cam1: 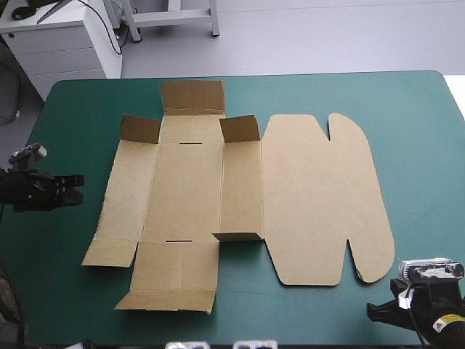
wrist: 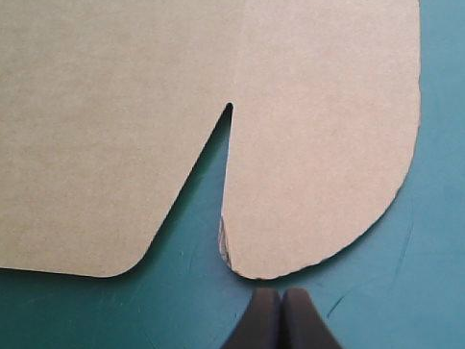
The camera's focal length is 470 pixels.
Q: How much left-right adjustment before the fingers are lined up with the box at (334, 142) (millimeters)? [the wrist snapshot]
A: It's 28mm to the right.
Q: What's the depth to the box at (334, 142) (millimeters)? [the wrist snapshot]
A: 242mm.
